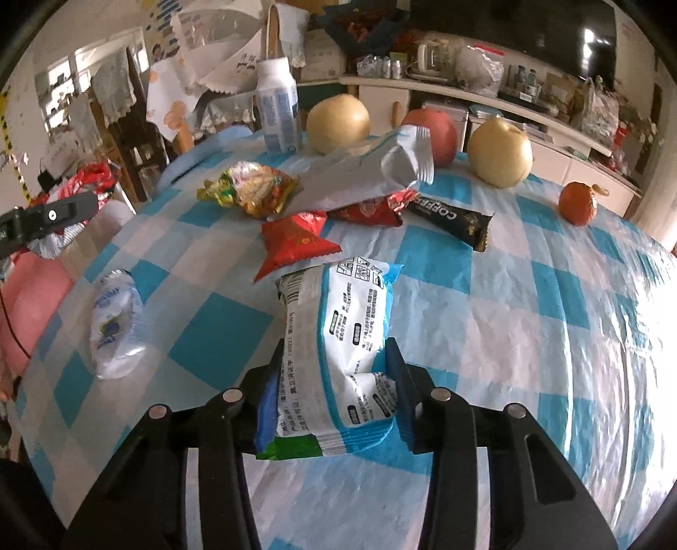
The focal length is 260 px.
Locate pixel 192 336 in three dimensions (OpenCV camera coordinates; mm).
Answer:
(-95, 36, 146)

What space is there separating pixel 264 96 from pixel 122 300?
27.1 cm

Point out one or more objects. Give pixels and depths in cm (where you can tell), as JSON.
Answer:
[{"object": "red sachet", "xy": [294, 243], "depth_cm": 14.8}, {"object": "grey pouch", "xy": [364, 174], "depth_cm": 17.2}, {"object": "black coffee stick", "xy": [453, 218], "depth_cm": 18.6}, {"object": "yellow-green snack bag", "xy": [250, 191], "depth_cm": 19.9}, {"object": "small orange", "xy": [578, 203]}, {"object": "white bottle", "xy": [277, 112], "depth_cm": 26.9}]

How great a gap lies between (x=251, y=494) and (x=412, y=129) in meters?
0.28

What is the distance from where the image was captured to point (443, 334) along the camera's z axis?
14.0 cm

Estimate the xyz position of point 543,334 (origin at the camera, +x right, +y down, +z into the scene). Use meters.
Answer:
(0.134, 0.035, 0.131)

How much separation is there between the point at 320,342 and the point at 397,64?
127.7 centimetres

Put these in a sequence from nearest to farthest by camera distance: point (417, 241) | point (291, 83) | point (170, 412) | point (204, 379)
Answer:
point (170, 412) → point (204, 379) → point (417, 241) → point (291, 83)

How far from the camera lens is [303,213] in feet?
0.61

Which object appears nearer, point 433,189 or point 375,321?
point 375,321

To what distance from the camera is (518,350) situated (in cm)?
12.7

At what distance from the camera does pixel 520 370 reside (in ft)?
0.39

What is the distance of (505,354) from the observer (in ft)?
0.41

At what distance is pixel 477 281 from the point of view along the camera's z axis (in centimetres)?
16.3

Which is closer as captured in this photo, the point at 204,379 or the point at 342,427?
the point at 342,427

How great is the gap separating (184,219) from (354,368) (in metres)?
0.24

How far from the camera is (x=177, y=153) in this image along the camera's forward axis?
109.3 cm

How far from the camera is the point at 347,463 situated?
99 mm
